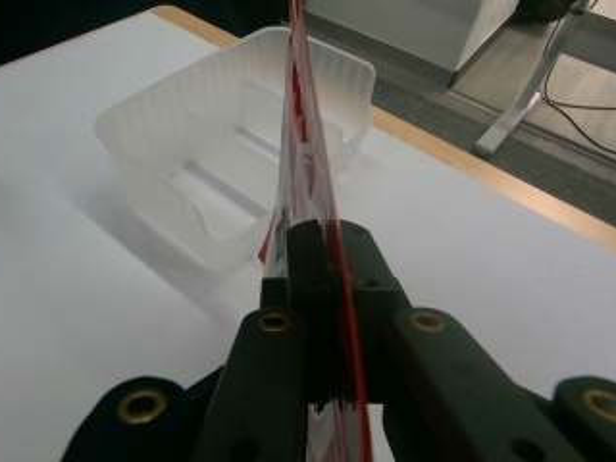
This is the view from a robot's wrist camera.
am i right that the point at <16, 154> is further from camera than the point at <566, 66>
no
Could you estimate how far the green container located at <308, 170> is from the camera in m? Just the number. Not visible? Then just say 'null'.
null
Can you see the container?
yes
